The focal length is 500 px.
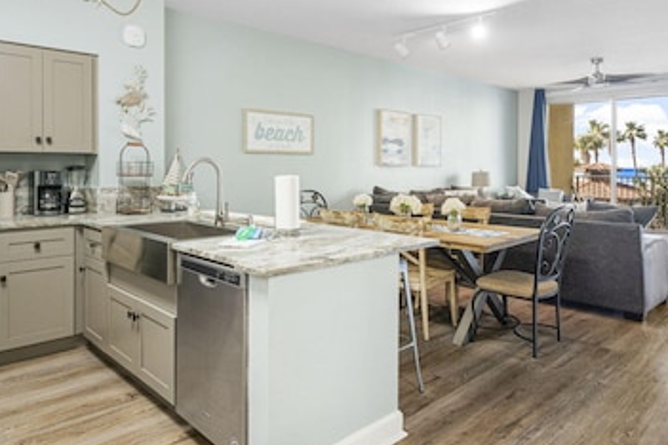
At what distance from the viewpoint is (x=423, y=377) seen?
3063mm

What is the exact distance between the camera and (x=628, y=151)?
8113 millimetres

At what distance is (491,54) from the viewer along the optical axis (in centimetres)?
596

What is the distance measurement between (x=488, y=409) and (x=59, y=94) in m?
3.29

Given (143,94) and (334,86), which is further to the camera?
(334,86)

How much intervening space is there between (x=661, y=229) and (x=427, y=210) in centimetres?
596

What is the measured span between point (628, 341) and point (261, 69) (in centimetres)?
395

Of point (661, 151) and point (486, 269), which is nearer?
point (486, 269)

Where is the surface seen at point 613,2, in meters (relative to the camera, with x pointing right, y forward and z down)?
(2.31, 4.00, -1.83)

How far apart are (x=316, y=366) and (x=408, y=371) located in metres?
1.29

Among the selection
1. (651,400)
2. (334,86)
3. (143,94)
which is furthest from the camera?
(334,86)

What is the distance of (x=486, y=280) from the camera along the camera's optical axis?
3.56 m

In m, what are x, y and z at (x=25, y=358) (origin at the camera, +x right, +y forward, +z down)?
(-1.90, 3.20, 0.82)

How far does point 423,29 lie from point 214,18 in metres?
2.05

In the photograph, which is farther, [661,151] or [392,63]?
[661,151]

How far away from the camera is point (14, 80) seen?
124 inches

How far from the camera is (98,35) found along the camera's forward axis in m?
3.51

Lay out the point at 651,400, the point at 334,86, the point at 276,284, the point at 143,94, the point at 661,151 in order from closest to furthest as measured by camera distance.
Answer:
the point at 276,284 < the point at 651,400 < the point at 143,94 < the point at 334,86 < the point at 661,151

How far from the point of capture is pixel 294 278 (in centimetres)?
190

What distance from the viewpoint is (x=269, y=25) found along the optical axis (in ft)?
15.9

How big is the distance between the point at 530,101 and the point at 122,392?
8251 mm

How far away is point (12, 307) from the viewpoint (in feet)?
9.99

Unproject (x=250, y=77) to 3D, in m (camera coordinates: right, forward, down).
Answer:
(-0.85, 4.96, -1.50)
